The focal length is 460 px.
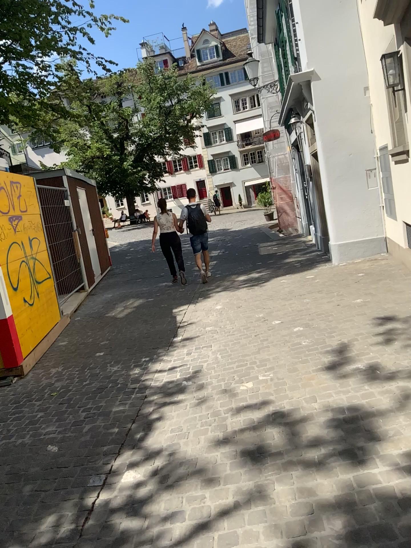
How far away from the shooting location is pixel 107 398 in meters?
3.75

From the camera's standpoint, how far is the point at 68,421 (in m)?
3.43

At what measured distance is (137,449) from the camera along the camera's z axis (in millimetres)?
2855

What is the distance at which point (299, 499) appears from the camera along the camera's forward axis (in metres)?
2.06

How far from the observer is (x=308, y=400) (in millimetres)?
2936

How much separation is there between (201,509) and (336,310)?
2.88m

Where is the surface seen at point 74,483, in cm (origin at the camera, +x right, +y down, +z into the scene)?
(-75, 121, 262)

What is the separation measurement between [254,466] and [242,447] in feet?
0.71

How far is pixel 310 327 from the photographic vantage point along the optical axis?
4309 millimetres

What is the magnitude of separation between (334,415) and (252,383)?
0.86 meters

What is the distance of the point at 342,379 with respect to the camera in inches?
122

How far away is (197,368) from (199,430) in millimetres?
1156

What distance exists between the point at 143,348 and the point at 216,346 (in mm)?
874

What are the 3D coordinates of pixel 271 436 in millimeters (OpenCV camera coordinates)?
(376, 942, 2623)

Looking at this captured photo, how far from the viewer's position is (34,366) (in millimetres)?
4852

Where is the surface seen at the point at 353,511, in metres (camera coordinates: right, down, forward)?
(0.61, 0.99, 1.90)

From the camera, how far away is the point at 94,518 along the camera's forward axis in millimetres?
2289
